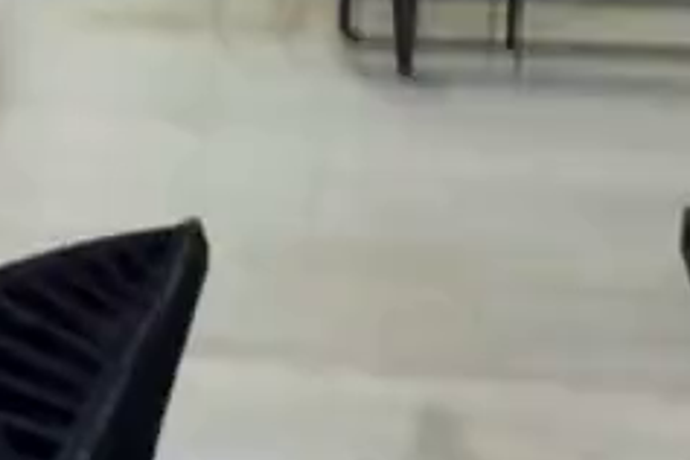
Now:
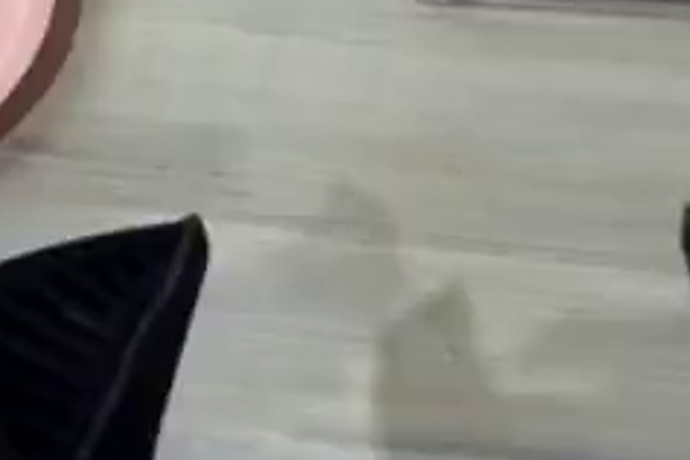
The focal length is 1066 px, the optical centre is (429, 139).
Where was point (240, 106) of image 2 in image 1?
[147, 204]
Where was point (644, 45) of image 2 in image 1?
[659, 124]
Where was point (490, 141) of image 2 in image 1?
[474, 235]
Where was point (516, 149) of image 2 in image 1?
[508, 244]
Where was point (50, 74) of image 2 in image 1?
out of view
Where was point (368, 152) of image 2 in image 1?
[313, 253]
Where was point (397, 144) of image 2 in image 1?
[351, 242]
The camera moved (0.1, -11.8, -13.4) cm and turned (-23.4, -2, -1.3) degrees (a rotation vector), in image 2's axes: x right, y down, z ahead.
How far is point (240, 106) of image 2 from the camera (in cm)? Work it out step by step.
Match in image 1: (147, 204)
Lens distortion: small
Corrected for the turn = (147, 204) rotated by (23.4, 2, 1.3) degrees = (174, -252)
Parallax in y = -252 - 106 = -358 px
Pixels from centre = -252 - 139 = -391 px
Depth = (focal length × move down - pixels from centre × move ahead) / parallax = (1066 × (-11.8) - (-391) × (-13.4)) / (-358) = (-12578.8 - 5239.4) / (-358) = -17818.2 / (-358) = 49.8 cm
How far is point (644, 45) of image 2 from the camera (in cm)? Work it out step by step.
Match in image 1: (659, 124)
Lens distortion: small
Corrected for the turn = (659, 124) rotated by (23.4, 2, 1.3) degrees = (728, -336)
Parallax in y = -336 - 45 = -381 px
Pixels from centre = -336 - 139 = -475 px
Depth = (focal length × move down - pixels from centre × move ahead) / parallax = (1066 × (-11.8) - (-475) × (-13.4)) / (-381) = (-12578.8 - 6365) / (-381) = -18943.8 / (-381) = 49.7 cm
